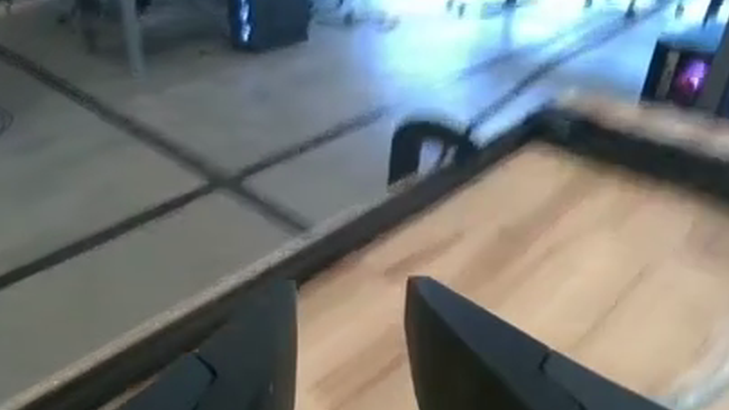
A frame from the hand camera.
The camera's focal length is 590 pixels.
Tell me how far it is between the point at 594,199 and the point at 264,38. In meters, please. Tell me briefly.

The real-world distance between the point at 594,199 and the point at 264,38 is approximately 3.244 meters.

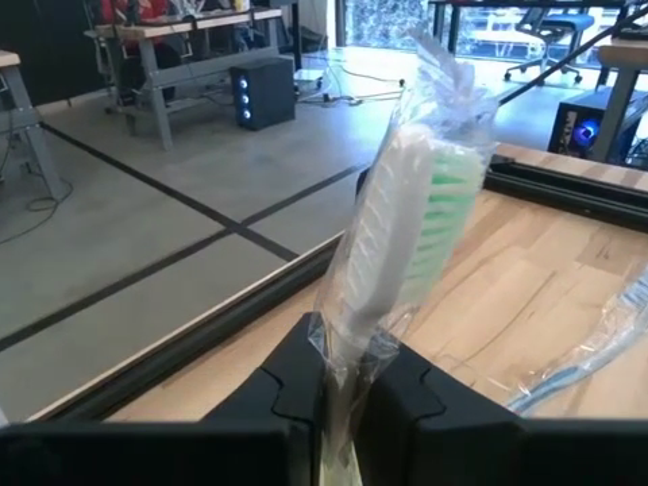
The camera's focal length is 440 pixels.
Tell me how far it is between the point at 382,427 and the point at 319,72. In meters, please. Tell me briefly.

The real-world distance between the point at 382,427 and the point at 319,72 is approximately 4.833 meters.

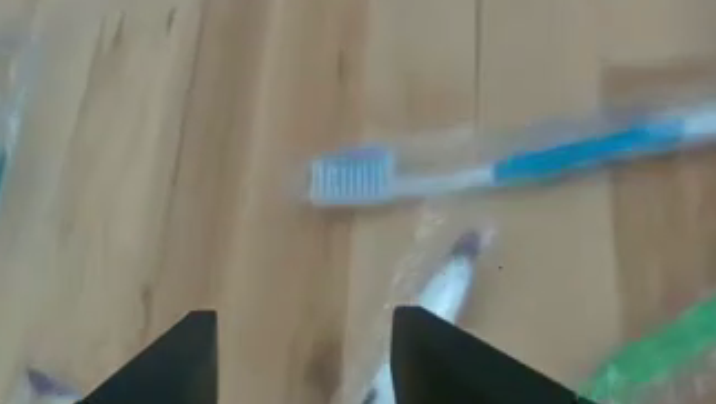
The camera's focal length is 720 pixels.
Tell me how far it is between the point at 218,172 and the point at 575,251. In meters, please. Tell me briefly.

The real-world distance between the point at 218,172 and the point at 575,251 is approximately 0.136 meters.

